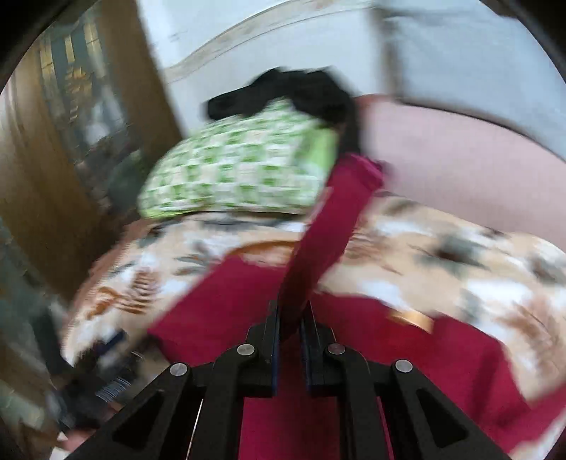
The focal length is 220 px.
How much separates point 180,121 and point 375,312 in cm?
114.5

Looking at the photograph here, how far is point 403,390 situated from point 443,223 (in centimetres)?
37.3

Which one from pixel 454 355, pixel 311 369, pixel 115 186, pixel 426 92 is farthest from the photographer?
pixel 115 186

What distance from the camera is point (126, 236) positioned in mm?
554

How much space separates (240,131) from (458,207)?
0.442m

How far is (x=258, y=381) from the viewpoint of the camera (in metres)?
0.063

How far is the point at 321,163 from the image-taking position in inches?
15.75

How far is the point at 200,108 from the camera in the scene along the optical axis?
33.55 inches

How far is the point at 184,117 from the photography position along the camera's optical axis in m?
0.867

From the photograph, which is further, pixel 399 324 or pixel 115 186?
pixel 115 186

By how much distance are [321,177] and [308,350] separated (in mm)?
354

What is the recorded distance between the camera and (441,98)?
0.279 meters

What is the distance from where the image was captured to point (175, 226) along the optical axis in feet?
1.733

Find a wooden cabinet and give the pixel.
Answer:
(53,142)

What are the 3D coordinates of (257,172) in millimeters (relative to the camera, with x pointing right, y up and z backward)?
(-47, 136, -360)

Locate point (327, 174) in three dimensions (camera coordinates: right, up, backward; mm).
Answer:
(82, 148, -397)

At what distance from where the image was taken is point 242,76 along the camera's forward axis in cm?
63.0

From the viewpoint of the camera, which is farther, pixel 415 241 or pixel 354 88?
pixel 354 88
